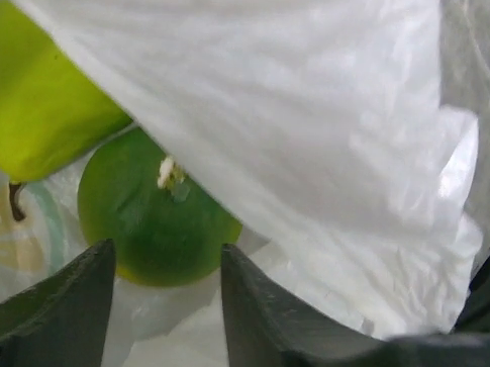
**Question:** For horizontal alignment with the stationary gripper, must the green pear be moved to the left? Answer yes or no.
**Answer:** no

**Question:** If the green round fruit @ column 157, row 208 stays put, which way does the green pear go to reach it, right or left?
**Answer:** right

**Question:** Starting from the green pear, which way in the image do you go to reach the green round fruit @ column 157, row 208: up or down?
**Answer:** down

